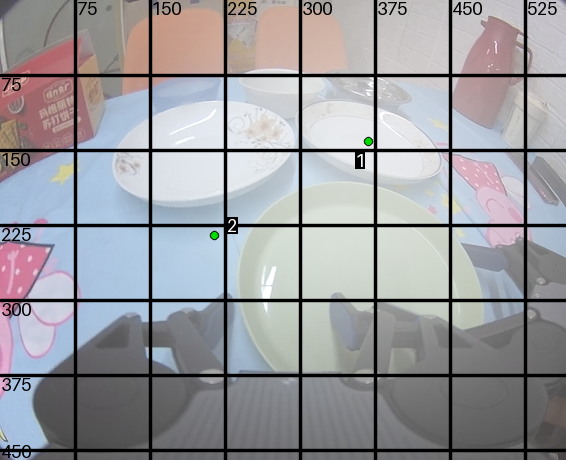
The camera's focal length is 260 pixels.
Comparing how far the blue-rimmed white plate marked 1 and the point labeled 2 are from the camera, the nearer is the point labeled 2.
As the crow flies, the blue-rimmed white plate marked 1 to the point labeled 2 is 9.0 in.
